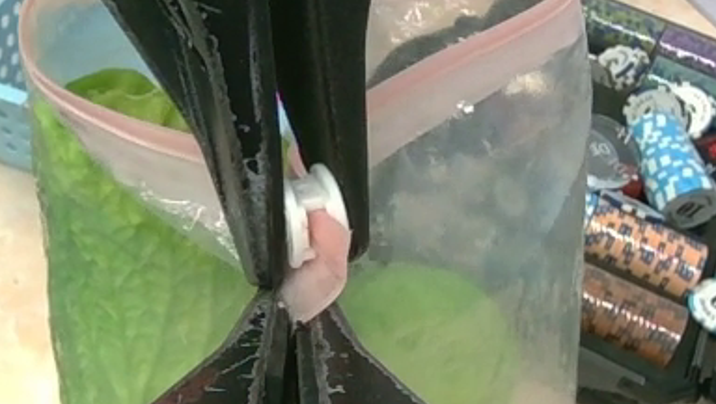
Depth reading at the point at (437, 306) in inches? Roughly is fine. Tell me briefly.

The point at (437, 306) has a depth from the camera of 7 inches.

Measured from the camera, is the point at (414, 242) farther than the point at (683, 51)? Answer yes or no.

No

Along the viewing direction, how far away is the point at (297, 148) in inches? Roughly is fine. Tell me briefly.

Relative to the camera, the point at (297, 148) sits at a depth of 5 inches.

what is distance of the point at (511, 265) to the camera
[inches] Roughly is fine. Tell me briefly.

From the lens, the point at (511, 265) is about 8 inches away.

